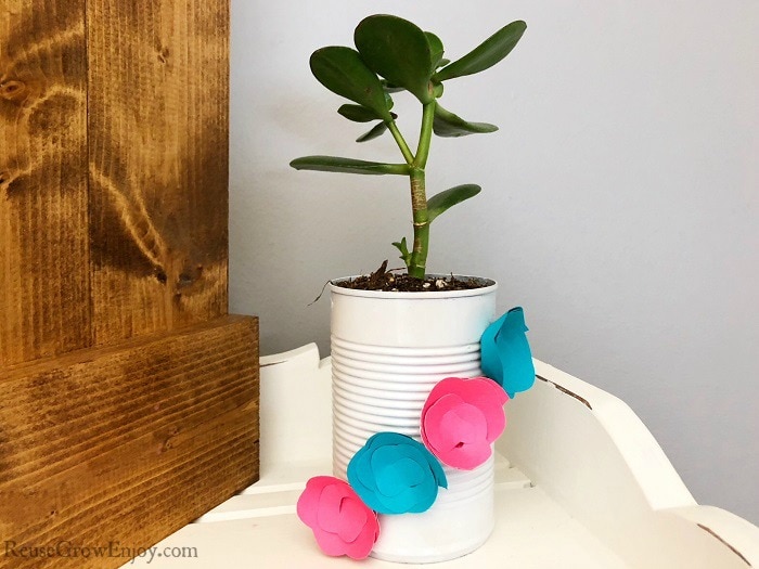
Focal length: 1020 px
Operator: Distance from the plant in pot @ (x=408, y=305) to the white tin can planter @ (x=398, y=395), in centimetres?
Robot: 3.9 cm
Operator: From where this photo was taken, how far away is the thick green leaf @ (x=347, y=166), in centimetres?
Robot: 44.5 cm
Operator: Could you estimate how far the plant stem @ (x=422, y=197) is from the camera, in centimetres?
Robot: 45.8 cm
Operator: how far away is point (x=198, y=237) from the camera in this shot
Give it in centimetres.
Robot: 49.1 cm
